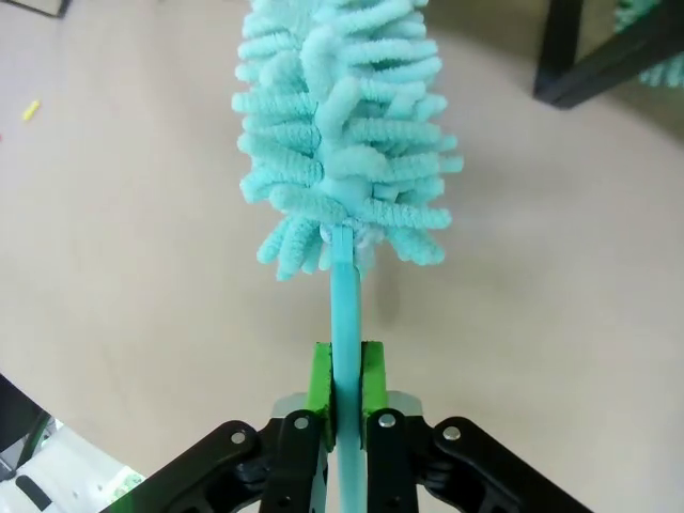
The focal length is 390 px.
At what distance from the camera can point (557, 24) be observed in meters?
0.183

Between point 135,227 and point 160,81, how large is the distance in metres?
0.108

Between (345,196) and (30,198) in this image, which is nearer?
(345,196)

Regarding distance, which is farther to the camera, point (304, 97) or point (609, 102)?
point (609, 102)

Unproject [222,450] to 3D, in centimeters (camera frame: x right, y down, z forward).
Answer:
(-3.0, 4.7, 8.7)

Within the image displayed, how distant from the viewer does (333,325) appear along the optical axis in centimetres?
12.0

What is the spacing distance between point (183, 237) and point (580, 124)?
0.891 ft

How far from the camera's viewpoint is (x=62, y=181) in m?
0.264

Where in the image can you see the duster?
(342,139)

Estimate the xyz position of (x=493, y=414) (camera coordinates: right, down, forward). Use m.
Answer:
(0.105, 0.105, 0.241)

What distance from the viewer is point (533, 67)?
19.3 cm

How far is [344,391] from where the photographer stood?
4.73 inches

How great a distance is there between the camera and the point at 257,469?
90 mm

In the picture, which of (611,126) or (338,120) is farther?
(611,126)

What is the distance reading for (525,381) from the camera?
23.3 centimetres

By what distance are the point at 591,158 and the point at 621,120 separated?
0.037 metres

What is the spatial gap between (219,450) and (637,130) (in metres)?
0.277

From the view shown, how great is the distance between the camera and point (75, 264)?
0.910ft
